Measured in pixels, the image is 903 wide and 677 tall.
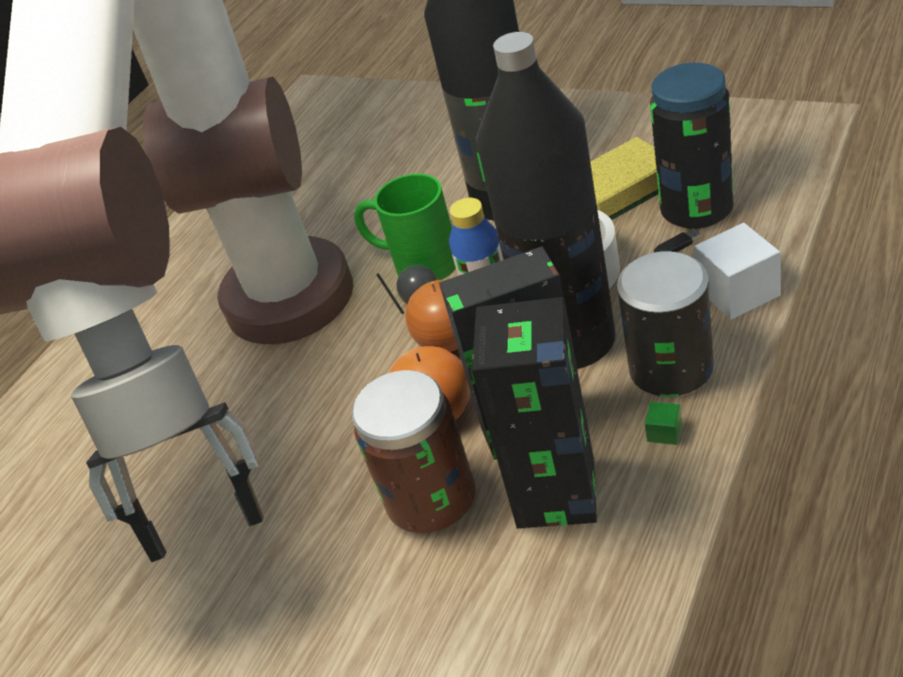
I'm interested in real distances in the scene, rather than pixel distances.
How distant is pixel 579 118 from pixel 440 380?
0.817 ft

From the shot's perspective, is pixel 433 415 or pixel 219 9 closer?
pixel 433 415

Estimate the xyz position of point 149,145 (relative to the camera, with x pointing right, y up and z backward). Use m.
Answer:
(-0.272, 0.174, -0.955)

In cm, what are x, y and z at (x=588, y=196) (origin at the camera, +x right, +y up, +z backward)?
(11.2, 11.6, -86.6)

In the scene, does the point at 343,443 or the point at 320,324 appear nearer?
the point at 343,443

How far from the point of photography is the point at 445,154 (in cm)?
127.5

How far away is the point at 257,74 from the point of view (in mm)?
2903

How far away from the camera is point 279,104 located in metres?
0.997

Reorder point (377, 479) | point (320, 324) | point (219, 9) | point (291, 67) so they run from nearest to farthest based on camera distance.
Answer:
point (377, 479)
point (219, 9)
point (320, 324)
point (291, 67)

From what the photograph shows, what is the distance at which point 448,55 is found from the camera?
102.8 centimetres

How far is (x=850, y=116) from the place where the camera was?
3.806 feet

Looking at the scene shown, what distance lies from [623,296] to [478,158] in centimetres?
30.2

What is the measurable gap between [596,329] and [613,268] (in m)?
0.108

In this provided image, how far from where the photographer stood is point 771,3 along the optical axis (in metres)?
2.577

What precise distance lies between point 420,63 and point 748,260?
1.949m

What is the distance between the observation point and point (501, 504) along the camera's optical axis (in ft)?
2.885

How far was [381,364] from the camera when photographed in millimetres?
1033
